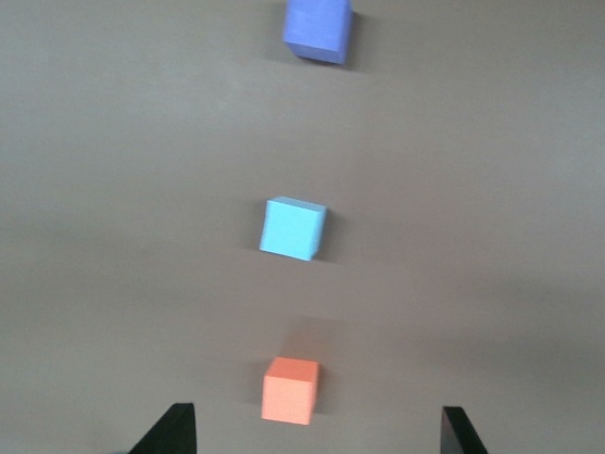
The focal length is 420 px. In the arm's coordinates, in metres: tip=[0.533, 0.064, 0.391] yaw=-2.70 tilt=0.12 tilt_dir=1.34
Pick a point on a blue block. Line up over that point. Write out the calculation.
Blue block: at (317, 24)
Going straight down, the gripper lands at: (360, 245)
Error right in the picture ~ -0.042 m
Error up in the picture ~ 0.246 m
Picture right, in the arm's axes = (cos(yaw), sin(yaw)) = (cos(-2.70), sin(-2.70)) = (-0.904, -0.427)
Picture up, in the arm's axes = (-sin(yaw), cos(yaw)) = (0.427, -0.904)
Move = error right * picture right + error up * picture up = -0.042 * (-0.904, -0.427) + 0.246 * (0.427, -0.904) = (0.143, -0.204) m
Target = tip + move = (0.533, 0.064) + (0.143, -0.204) = (0.676, -0.140) m
Distance to move = sqrt(0.143**2 + (-0.204)**2) = 0.249 m
Lined up already (within 0.02 m)? 0.249 >= 0.02, so no
